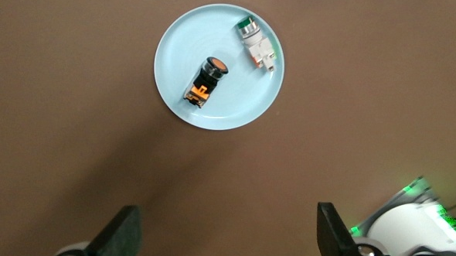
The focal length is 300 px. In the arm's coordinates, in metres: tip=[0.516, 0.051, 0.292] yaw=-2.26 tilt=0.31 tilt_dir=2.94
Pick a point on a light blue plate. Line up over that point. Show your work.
Light blue plate: pixel (203, 33)
Spot straight below the gripper: (212, 76)
Gap right in the image: about -0.008 m
Gap up in the image: about 0.053 m
Image right, in the arm's axes = (cos(yaw), sin(yaw)) = (cos(-2.26), sin(-2.26)) = (-0.636, -0.772)
Image up, in the arm's axes = (-sin(yaw), cos(yaw)) = (0.772, -0.636)
Move = gap right * image right + gap up * image up = -0.008 * (-0.636, -0.772) + 0.053 * (0.772, -0.636) = (0.046, -0.028) m
Target = tip + move = (0.516, 0.051) + (0.046, -0.028) = (0.562, 0.023) m
Length of the move = sqrt(0.046^2 + (-0.028)^2) = 0.054 m
Lined up before the move (within 0.02 m)? 0.054 >= 0.02, so no
